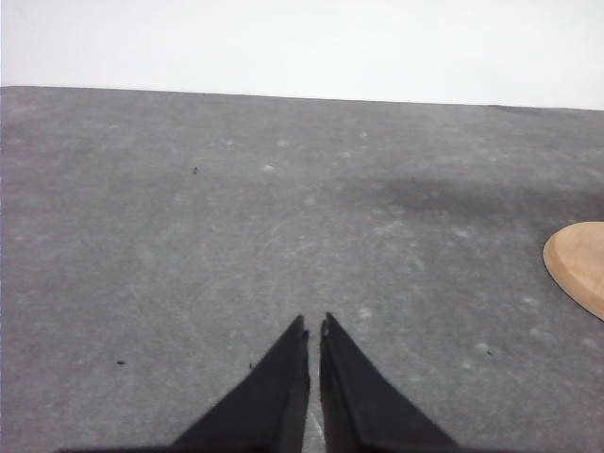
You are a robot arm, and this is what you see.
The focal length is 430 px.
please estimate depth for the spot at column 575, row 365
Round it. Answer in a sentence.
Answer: From the look of it, the spot at column 575, row 365 is 27 centimetres from the camera.
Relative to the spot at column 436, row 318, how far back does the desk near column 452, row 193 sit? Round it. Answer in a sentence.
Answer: The camera's distance to the desk near column 452, row 193 is greater than its distance to the spot at column 436, row 318 by 16 centimetres.
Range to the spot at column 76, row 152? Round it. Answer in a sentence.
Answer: In camera coordinates, the spot at column 76, row 152 has a depth of 47 centimetres.
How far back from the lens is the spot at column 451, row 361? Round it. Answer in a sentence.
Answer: The camera depth at the spot at column 451, row 361 is 26 centimetres.
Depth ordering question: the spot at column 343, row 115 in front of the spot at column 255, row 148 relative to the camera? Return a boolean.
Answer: False
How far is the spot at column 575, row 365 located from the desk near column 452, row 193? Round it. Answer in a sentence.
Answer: The distance from the spot at column 575, row 365 to the desk near column 452, row 193 is 22 centimetres.
